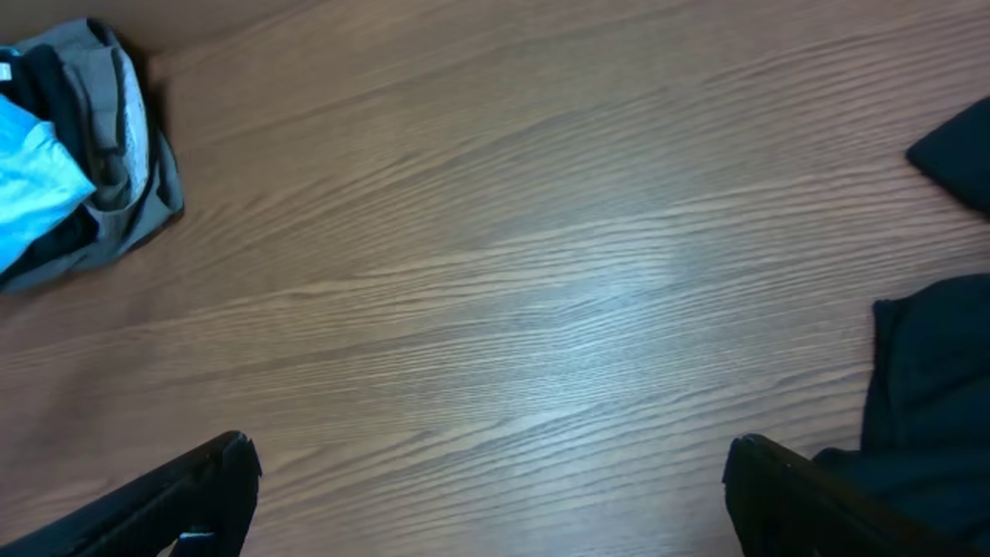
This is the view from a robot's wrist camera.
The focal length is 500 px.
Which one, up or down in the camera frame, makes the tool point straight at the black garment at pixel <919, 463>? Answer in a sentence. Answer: In this camera frame, the fingers aim at the black garment at pixel <919, 463> once they move down.
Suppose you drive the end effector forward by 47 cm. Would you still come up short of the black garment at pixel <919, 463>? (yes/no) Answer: no
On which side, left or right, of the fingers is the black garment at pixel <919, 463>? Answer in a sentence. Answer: From the hand's current position, the black garment at pixel <919, 463> is to the right.
